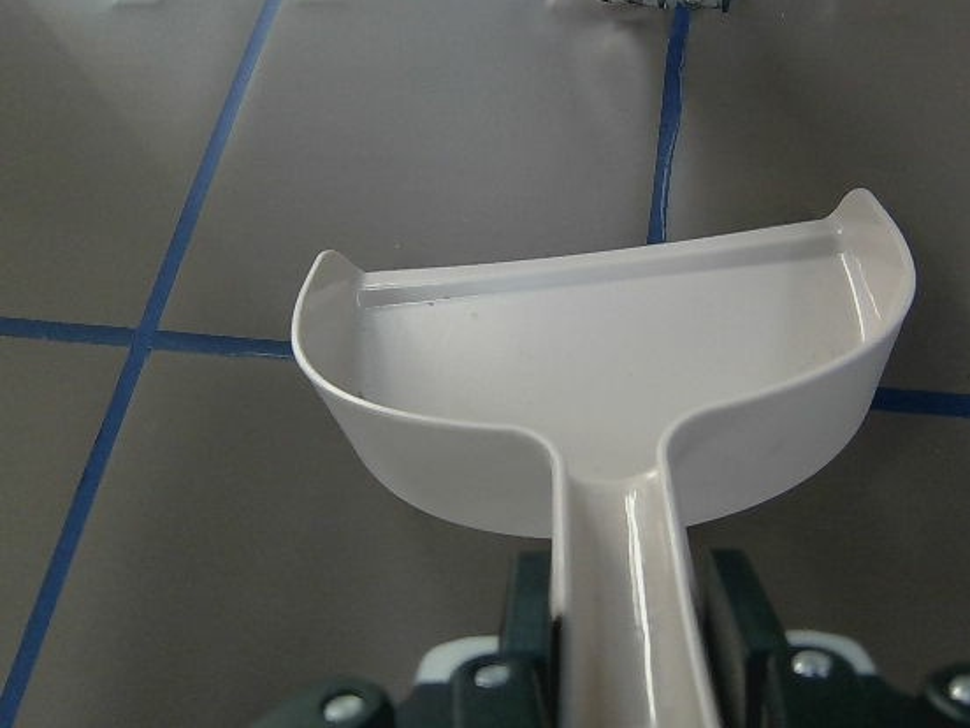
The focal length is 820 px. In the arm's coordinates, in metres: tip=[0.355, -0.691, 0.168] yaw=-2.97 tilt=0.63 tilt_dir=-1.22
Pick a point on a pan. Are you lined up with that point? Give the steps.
Pan: at (617, 377)
Where the gripper would land if lowered straight down: (625, 600)
Gap right in the picture ≈ -0.004 m
Gap up in the picture ≈ 0.082 m
Picture right, in the arm's axes = (cos(yaw), sin(yaw)) = (cos(-2.97), sin(-2.97)) = (-0.985, -0.171)
Picture up, in the arm's axes = (-sin(yaw), cos(yaw)) = (0.171, -0.985)
Move = gap right × picture right + gap up × picture up = -0.004 × (-0.985, -0.171) + 0.082 × (0.171, -0.985) = (0.018, -0.080) m
New position = tip + move = (0.355, -0.691) + (0.018, -0.080) = (0.373, -0.771) m
Distance to move = √(0.018² + (-0.080)²) = 0.082 m
Lined up (within 0.02 m)? 0.082 ≥ 0.02, so no
